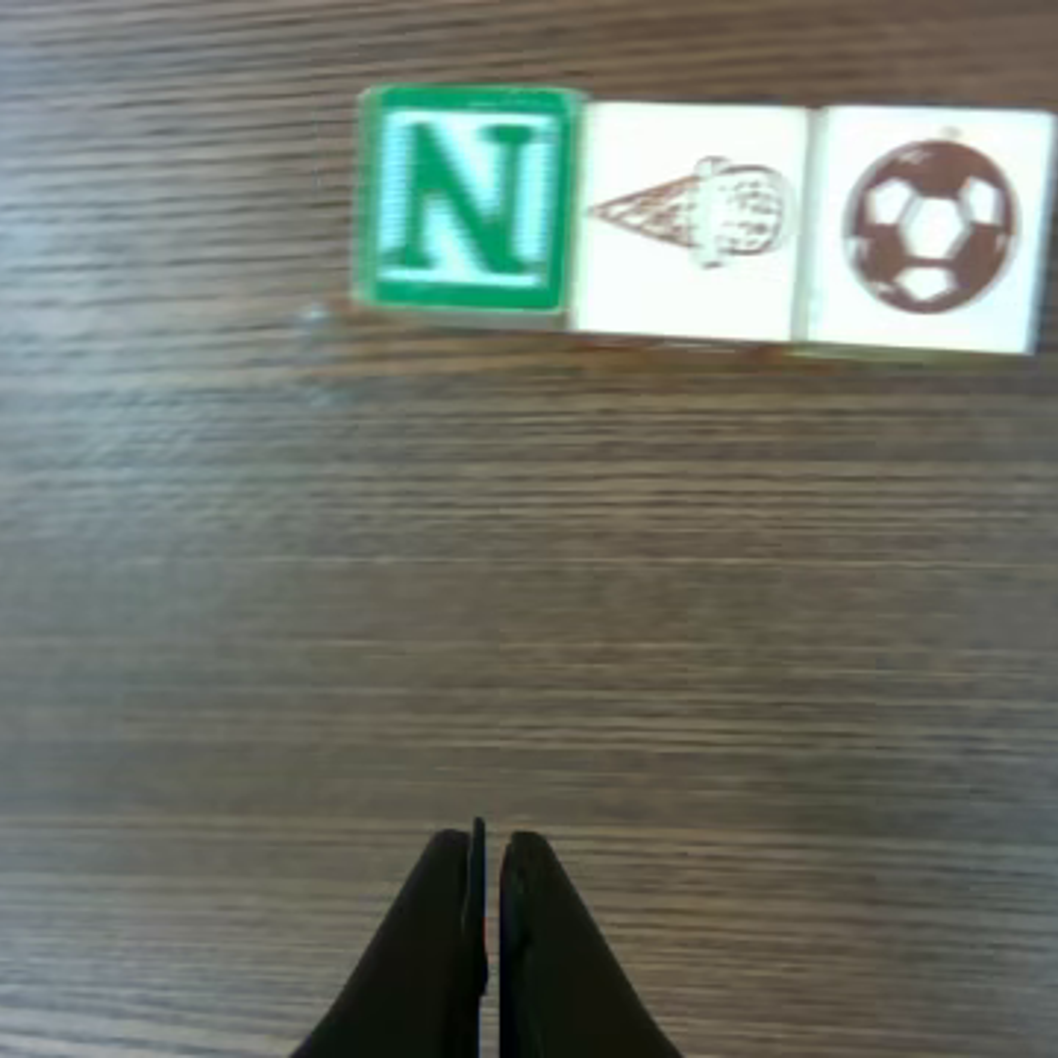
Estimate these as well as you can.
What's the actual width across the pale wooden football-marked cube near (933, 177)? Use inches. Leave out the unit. 1.2
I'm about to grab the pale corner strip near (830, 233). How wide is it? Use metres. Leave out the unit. 0.030
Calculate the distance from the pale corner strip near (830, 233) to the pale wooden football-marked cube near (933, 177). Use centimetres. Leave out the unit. 1.4
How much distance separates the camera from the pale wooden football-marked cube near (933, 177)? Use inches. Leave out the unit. 4.8
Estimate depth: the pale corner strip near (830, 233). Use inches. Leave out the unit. 4.9
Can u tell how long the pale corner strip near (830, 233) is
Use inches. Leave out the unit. 3.6
